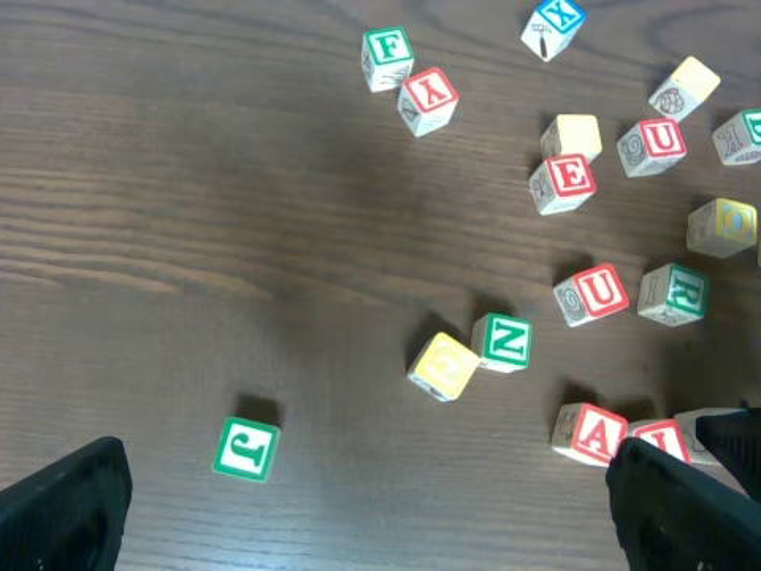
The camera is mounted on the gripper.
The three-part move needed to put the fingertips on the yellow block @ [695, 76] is 247 mm right, 45 mm up and 343 mm forward.
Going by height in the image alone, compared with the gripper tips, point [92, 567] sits lower.
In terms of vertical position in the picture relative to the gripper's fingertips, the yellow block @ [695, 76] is further up.
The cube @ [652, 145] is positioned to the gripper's right.
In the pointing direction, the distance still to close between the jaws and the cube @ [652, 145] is 301 mm.
